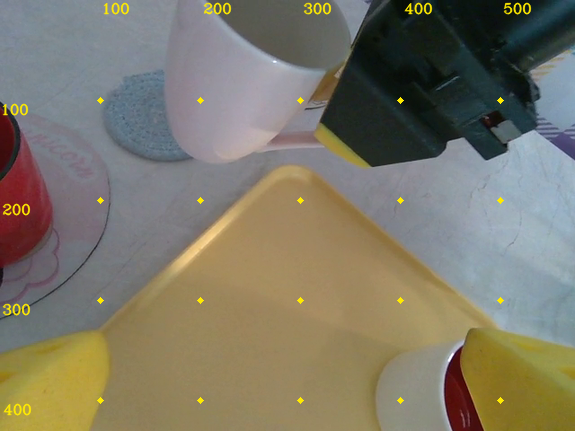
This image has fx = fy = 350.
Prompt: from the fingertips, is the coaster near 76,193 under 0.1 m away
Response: nope

